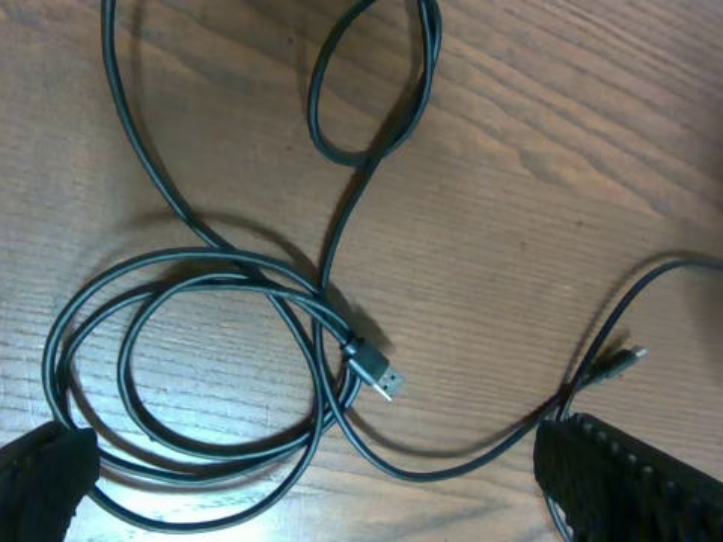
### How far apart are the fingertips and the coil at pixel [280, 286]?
Distance from the claw tips to the coil at pixel [280, 286] is estimated at 13.0 cm.

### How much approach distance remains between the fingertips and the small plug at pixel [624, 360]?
Measured along the approach axis, the fingertips are short of the small plug at pixel [624, 360] by 16.3 cm.

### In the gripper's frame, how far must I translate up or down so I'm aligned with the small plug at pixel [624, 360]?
The up/down move of the end effector in its own frame that lines it up with the small plug at pixel [624, 360] is 10.1 cm down.

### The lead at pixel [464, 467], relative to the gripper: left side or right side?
To center on the lead at pixel [464, 467], the arm must translate right.

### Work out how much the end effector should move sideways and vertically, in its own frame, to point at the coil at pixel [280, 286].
In the gripper's own frame, pointing the fingers straight at the coil at pixel [280, 286] calls for a shift of 1.5 cm left and 3.1 cm down.

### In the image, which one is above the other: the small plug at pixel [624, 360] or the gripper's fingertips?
The small plug at pixel [624, 360] appears above the gripper's fingertips in the image.

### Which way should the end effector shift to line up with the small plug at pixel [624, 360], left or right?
The lateral correction needed for the small plug at pixel [624, 360] is to the right.

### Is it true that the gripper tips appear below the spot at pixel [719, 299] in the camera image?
Yes.

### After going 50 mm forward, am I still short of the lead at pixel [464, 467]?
yes

